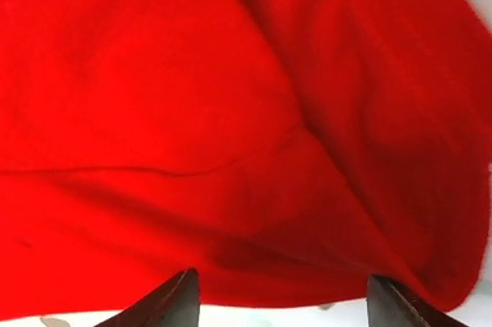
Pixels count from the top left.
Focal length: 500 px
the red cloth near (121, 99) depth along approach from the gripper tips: 4.1 centimetres.
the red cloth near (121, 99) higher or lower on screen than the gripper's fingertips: Higher.
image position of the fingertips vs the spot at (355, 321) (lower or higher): Higher.
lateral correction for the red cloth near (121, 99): Left.
